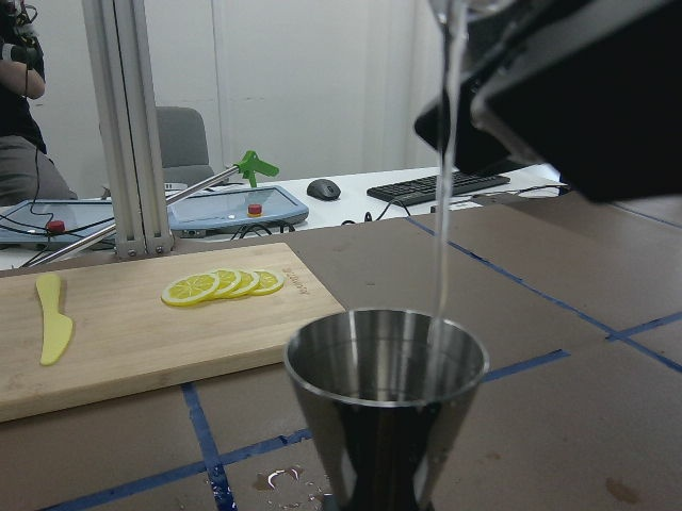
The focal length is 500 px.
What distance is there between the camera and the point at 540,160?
0.272ft

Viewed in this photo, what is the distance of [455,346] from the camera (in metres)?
0.149

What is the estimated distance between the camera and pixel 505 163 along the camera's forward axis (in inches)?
5.00

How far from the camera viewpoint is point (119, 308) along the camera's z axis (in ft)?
1.571

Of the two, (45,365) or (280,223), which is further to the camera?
(280,223)

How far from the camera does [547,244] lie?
2.361ft

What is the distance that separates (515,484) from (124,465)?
9.92 inches

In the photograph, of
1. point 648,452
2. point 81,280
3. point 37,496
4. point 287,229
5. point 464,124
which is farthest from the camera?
point 287,229

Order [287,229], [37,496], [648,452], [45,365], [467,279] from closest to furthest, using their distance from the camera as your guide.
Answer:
[37,496] → [648,452] → [45,365] → [467,279] → [287,229]

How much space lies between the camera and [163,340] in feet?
1.405

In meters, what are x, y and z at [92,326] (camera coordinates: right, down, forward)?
(-0.225, 0.061, 0.446)

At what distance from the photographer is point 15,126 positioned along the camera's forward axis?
1.413 metres

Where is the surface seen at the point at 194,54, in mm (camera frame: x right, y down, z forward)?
(-697, -966, 2347)

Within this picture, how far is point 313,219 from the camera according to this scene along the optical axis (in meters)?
1.118

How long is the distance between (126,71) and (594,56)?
0.575 meters

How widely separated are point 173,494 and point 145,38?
470 mm

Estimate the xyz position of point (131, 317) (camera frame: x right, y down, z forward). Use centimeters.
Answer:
(-19.6, 5.6, 46.2)

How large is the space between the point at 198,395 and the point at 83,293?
204 mm

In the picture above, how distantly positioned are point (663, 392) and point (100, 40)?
24.90 inches

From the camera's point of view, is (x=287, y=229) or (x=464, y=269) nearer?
(x=464, y=269)

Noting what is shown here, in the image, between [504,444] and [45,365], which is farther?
[45,365]

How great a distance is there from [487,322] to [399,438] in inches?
16.05

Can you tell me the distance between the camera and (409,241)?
0.720 meters
